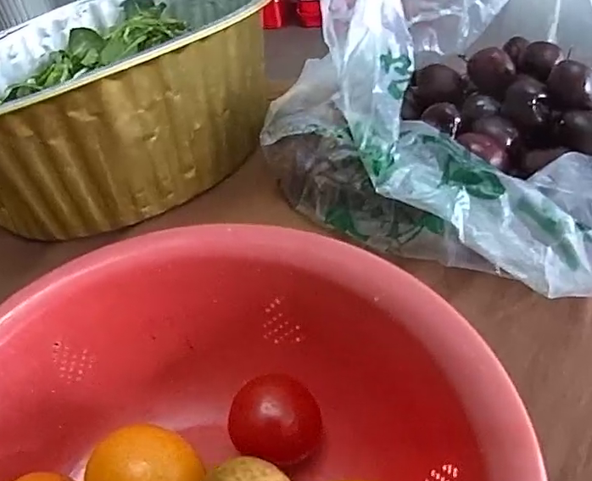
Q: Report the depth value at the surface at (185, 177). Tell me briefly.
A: Close to 27.7 cm.
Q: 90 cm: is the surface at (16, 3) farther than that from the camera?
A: Yes.
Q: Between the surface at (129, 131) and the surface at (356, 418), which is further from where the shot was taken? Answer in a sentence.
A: The surface at (129, 131) is more distant.
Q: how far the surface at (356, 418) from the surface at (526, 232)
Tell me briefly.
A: Around 9.9 cm.
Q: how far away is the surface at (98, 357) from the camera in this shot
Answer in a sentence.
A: I'd estimate 17.9 cm.
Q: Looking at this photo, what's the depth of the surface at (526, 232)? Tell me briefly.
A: Somewhere near 19.2 cm.
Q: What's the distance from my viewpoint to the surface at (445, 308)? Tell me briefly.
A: 14.1 cm from the camera.
